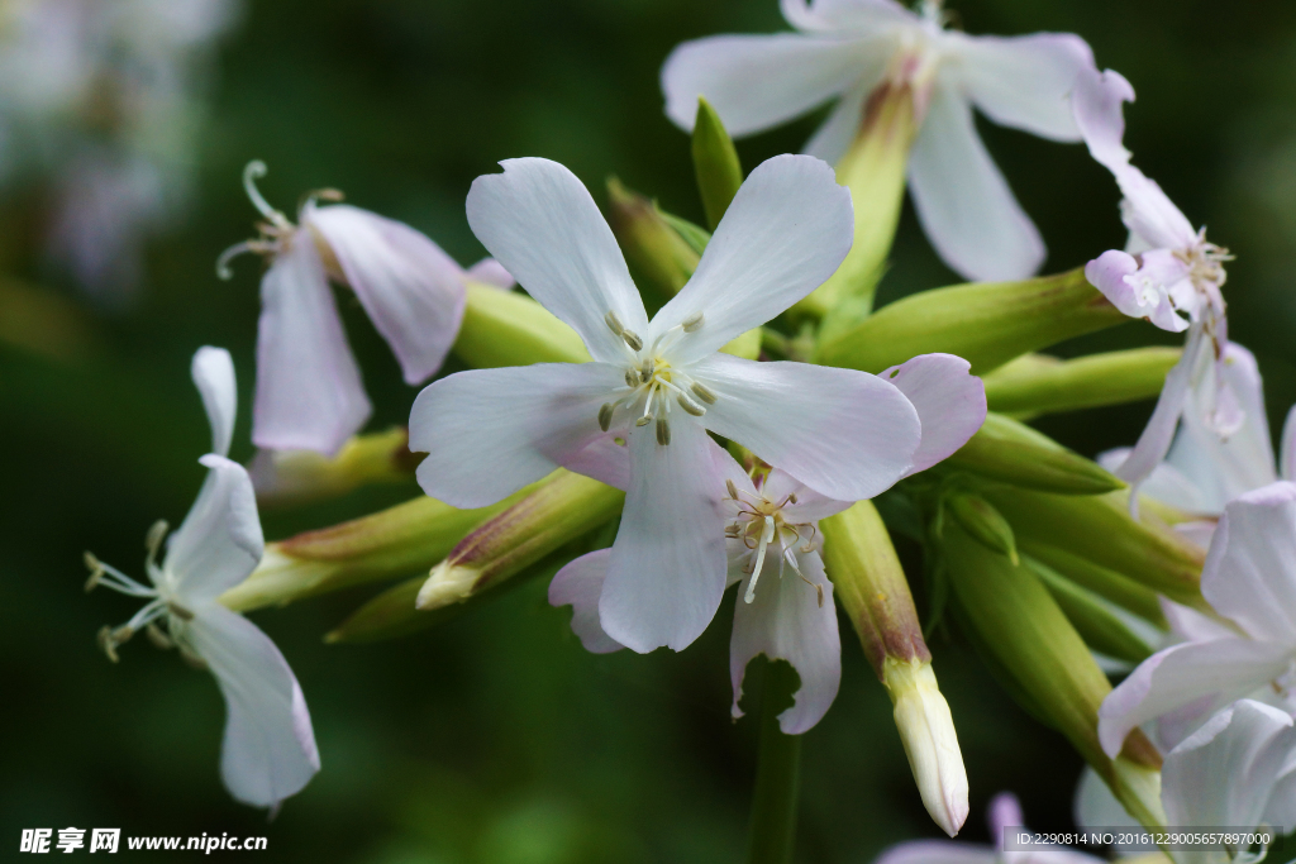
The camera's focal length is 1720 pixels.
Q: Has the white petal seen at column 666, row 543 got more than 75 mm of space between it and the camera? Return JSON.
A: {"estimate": true}
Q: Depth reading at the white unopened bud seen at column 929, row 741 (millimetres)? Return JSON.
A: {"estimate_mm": 104}
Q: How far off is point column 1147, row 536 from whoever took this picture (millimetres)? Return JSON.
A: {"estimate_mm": 123}
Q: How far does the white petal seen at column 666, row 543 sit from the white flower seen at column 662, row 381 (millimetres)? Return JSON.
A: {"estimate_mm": 10}
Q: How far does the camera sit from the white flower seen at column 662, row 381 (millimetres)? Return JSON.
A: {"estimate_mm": 106}
